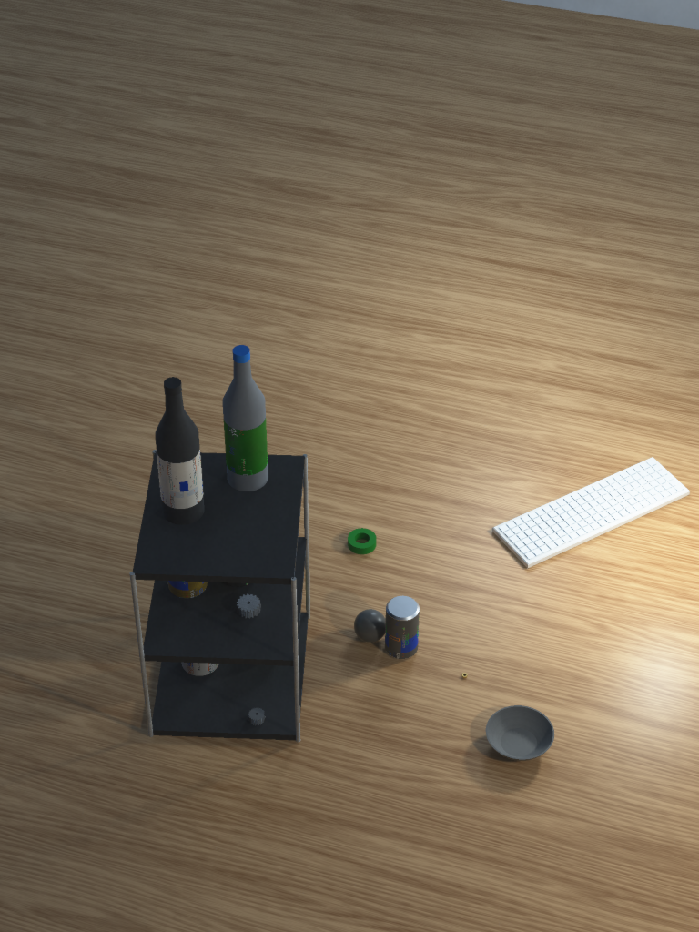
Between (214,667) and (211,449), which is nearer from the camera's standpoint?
(214,667)

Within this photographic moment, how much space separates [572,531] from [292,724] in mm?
786

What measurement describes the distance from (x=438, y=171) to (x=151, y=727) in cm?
204.5

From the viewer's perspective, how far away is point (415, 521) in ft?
12.624

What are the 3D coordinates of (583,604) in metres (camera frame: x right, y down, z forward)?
(0.482, 0.285, 3.669)

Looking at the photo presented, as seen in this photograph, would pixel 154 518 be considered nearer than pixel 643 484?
Yes

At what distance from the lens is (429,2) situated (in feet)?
18.204

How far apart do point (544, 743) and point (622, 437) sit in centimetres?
92.4

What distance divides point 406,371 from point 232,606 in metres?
1.059

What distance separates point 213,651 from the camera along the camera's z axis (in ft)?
10.723

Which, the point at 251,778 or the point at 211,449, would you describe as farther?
the point at 211,449

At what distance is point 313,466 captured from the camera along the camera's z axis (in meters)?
3.978

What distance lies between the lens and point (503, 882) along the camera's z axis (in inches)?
124.94

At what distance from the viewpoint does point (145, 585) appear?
12.163 feet

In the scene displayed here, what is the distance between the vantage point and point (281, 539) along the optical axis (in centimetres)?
317.8

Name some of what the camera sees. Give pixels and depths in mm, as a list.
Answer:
- ball (369, 625): 3547 mm

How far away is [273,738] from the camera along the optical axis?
3.407 m

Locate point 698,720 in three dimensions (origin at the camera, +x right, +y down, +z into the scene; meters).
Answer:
(0.674, 0.491, 3.446)
